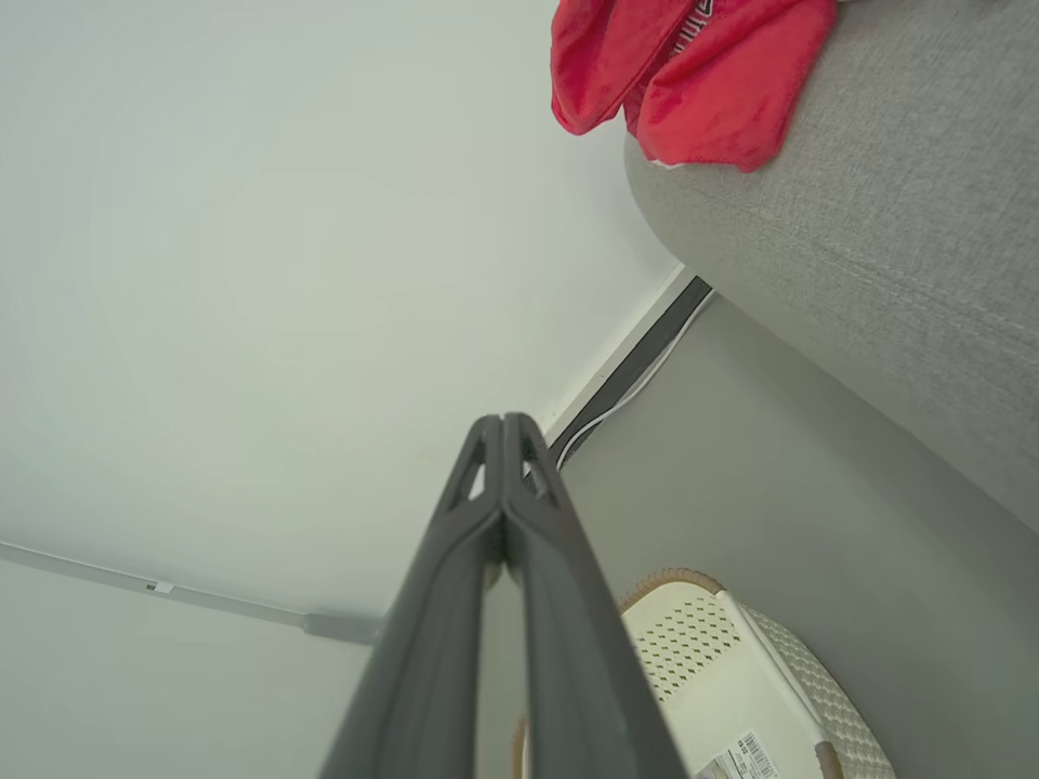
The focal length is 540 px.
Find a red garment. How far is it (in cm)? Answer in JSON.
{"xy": [705, 82], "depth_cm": 22.2}
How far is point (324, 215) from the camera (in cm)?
55.0
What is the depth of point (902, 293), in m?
0.170
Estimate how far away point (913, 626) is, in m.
0.350
